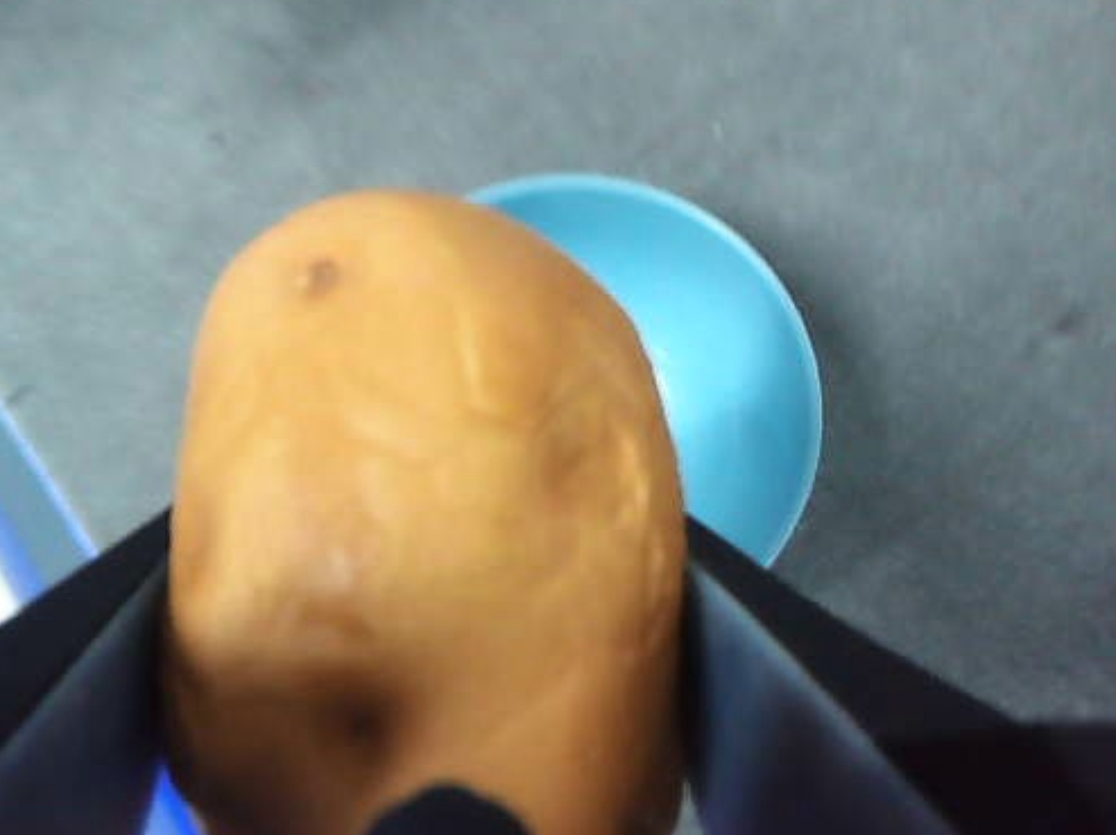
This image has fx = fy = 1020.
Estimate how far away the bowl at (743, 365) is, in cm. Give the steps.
True span: about 9.6 cm
Edges: (583, 174), (807, 501)
Apparent span = sqrt((807 - 583)^2 + (501 - 174)^2) = 396 px
Depth = focal length * true span / apparent span = 1020 * 9.6 / 396 = 24.7 cm
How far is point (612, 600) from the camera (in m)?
0.093
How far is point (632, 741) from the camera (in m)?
0.093
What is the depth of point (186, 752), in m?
0.094
